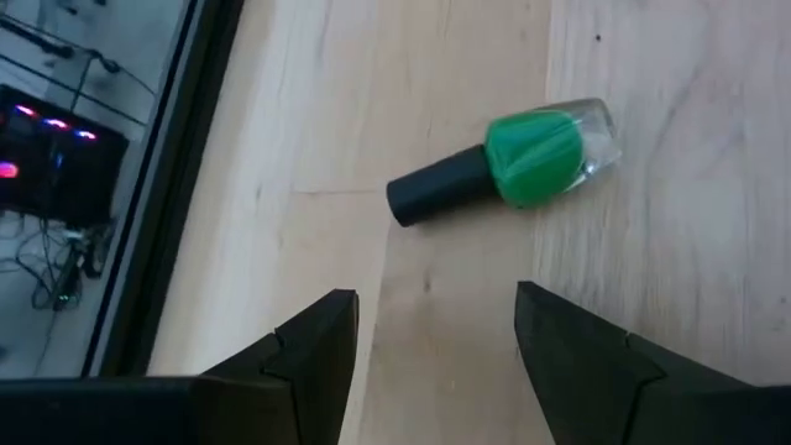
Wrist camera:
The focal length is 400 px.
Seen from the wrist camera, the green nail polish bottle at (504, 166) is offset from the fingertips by 0.7 inches right.
